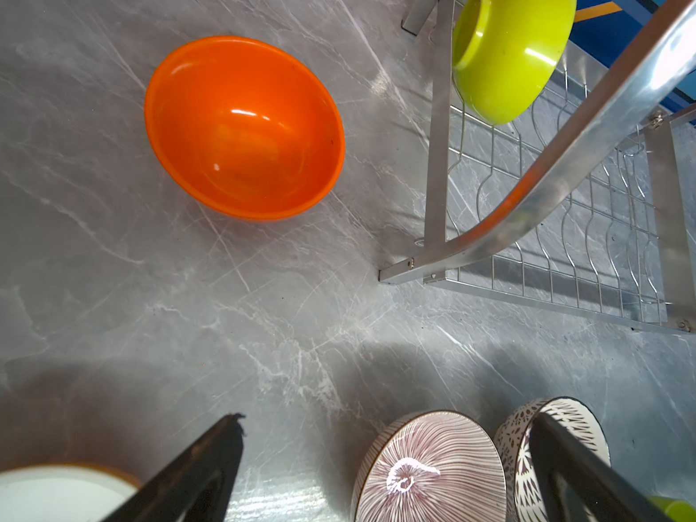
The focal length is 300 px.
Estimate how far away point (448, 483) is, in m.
0.23
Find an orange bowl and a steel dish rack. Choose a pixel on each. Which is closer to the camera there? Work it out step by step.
Orange bowl: at (244, 130), depth ≈ 20.9 cm
Steel dish rack: at (565, 174), depth ≈ 11.9 cm
Compare the depths: 11.9 < 20.9
Closer to the camera: steel dish rack
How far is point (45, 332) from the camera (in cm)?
16.8
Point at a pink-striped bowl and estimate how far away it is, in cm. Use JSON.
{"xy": [431, 475], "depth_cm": 23.2}
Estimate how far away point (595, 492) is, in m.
0.07
